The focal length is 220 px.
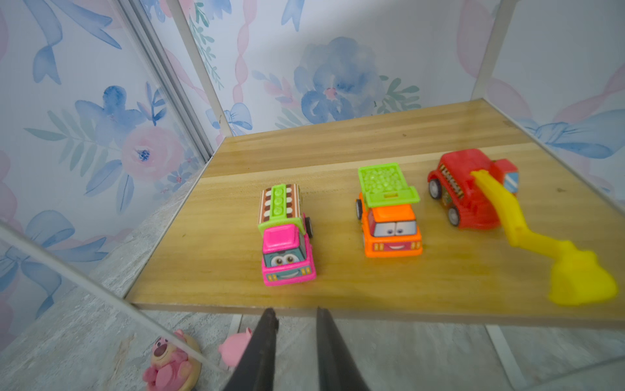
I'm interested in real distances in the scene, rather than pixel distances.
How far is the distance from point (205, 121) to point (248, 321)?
483 mm

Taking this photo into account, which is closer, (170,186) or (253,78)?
(253,78)

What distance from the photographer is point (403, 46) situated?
0.999 ft

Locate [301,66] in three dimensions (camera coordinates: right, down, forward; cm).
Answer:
(1.1, -21.0, 38.2)

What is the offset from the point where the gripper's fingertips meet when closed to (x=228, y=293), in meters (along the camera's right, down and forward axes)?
(-0.039, 0.005, 0.038)

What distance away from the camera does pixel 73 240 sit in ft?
1.393

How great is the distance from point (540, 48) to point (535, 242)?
0.300 meters

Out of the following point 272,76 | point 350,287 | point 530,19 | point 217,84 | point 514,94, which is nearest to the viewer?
point 350,287

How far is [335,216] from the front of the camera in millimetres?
155

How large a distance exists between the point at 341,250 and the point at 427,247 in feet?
0.159

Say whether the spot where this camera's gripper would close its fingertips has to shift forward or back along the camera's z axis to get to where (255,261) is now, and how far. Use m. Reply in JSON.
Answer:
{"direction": "forward", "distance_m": 0.049}

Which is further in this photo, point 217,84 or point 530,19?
point 217,84

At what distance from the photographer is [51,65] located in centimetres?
36.7

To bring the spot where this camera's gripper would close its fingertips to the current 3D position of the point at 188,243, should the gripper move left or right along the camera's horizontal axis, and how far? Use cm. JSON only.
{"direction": "left", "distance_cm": 8.1}

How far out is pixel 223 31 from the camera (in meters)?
0.405

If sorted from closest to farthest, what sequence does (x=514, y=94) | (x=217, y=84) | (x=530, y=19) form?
(x=530, y=19)
(x=514, y=94)
(x=217, y=84)

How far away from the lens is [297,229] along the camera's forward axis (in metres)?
0.117

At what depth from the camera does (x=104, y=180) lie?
45.5 centimetres

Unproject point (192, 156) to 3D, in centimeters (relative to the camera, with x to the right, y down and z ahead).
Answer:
(-29.4, -10.3, 62.7)

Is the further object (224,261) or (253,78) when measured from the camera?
(253,78)

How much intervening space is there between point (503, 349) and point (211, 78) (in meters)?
0.604

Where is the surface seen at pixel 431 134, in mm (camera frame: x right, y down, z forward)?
(123, -51, 197)

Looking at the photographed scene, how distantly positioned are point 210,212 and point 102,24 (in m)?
0.492

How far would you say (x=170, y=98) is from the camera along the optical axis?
0.536 meters

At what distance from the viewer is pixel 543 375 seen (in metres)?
0.193

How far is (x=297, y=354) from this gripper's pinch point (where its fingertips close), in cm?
18.7

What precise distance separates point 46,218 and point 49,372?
23.9cm
